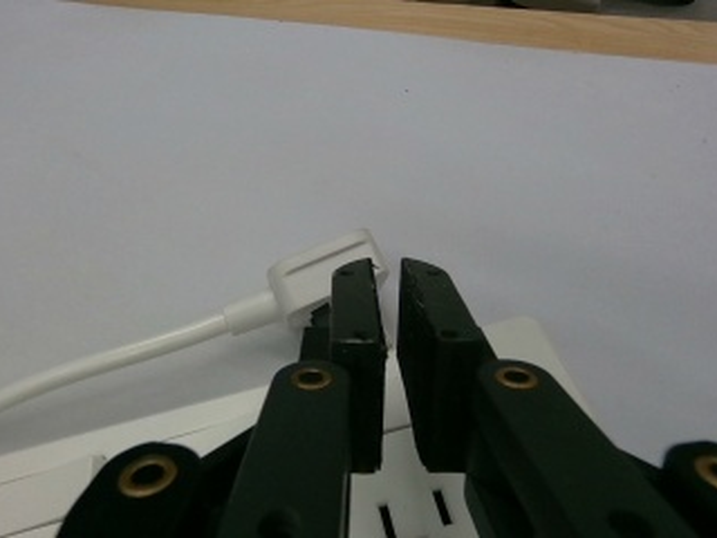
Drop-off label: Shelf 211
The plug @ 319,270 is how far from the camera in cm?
14.6 cm.
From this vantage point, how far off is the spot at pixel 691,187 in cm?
19.8 cm.
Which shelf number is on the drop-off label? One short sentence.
The label says shelf 211.
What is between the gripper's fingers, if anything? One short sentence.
Nothing is visible between the gripper's fingers.
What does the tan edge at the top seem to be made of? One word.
Wood
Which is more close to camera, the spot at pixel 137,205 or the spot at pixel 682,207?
The spot at pixel 682,207.
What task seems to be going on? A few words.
Handling a plug by a power strip
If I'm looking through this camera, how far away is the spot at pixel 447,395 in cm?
7.6 cm.
